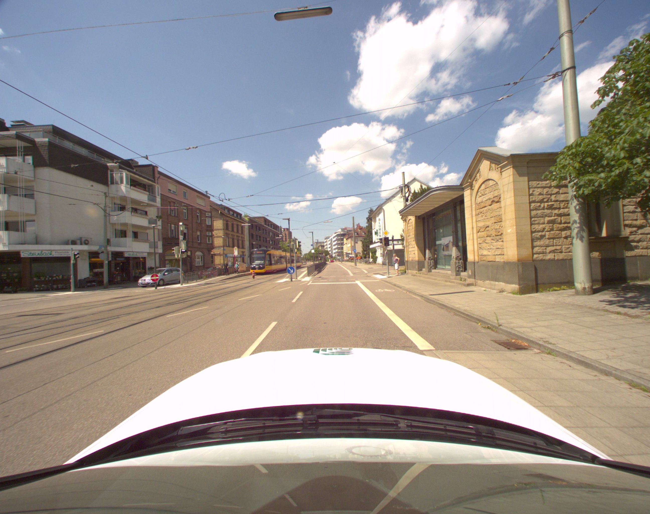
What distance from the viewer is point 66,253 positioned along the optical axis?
20269mm

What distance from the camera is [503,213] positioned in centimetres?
842

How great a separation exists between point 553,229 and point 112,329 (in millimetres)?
13441

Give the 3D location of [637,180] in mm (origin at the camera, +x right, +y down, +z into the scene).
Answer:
(5646, -1355, 4462)

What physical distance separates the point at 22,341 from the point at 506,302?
12.4 meters

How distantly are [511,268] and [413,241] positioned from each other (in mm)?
9937

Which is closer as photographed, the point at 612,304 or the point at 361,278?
the point at 612,304

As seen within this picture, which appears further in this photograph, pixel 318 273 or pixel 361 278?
pixel 318 273

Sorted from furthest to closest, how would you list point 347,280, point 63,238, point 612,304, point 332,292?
point 63,238
point 347,280
point 332,292
point 612,304

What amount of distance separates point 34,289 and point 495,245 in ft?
107

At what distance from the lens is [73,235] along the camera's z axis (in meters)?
21.7

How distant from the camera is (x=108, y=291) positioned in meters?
19.7

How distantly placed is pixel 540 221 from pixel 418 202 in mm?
5670

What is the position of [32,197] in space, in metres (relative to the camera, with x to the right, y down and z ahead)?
(-24.81, -4.79, 20.29)

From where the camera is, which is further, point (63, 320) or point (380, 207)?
point (380, 207)

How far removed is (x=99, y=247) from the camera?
70.6 ft

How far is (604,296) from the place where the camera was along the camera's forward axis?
22.0ft

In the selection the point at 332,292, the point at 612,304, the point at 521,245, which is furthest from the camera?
the point at 332,292

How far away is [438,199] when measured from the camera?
12201 mm

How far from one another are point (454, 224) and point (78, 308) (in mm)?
17543

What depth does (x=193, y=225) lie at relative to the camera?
134 ft

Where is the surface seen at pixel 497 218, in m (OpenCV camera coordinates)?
(6.10, -1.30, 8.81)

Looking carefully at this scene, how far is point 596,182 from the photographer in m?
4.74
